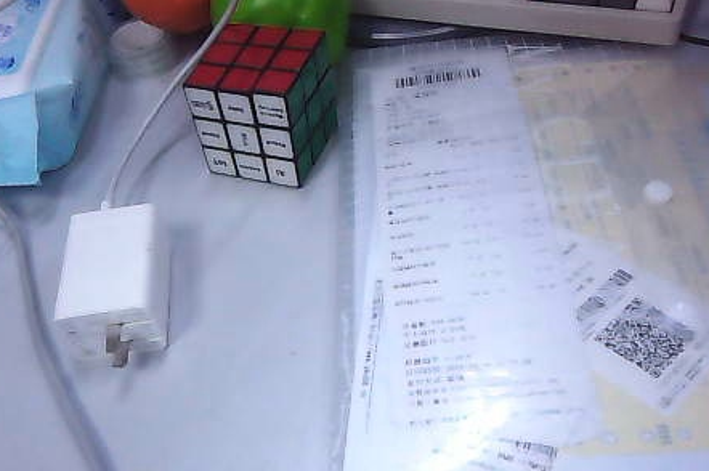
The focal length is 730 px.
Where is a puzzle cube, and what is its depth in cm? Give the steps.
Location: (260, 92)
Opposite edges: (255, 177), (265, 26)
Apparent span = sqrt((265 - 255)^2 + (177 - 26)^2) = 151 px
Real span ≈ 7.9 cm
Depth = focal length * real span / apparent span = 730 * 7.9 / 151 = 38.2 cm
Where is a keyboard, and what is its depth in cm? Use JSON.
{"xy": [631, 0], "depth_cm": 39.6}
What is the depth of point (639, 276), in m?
0.313
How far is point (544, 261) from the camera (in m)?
0.325
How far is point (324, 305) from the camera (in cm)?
34.3
